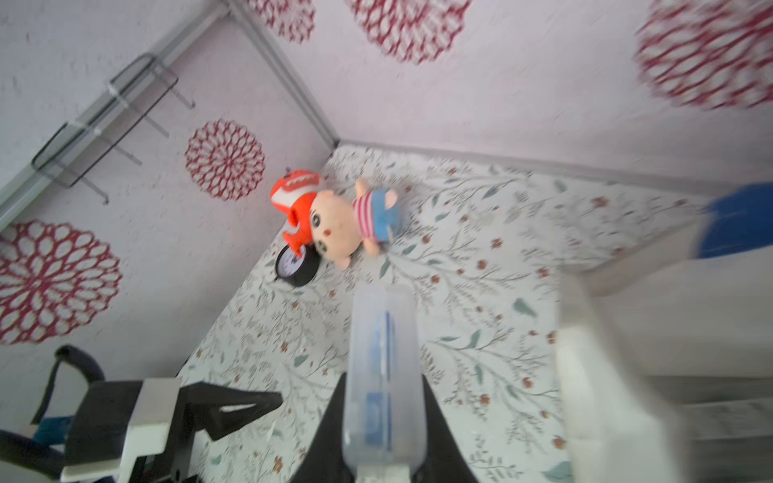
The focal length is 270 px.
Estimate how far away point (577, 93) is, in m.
0.367
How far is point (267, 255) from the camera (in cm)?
67.0
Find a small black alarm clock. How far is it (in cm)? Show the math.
Location: (296, 270)
Endpoints: (275, 267), (319, 264)
Size in pixels = √((319 − 275)² + (267 − 264)²) = 44 px
Actual size ≈ 9.5 cm
Depth = focal length × actual size ÷ size in pixels = 270 × 9.5 ÷ 44 = 58.3 cm
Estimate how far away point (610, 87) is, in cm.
34.1
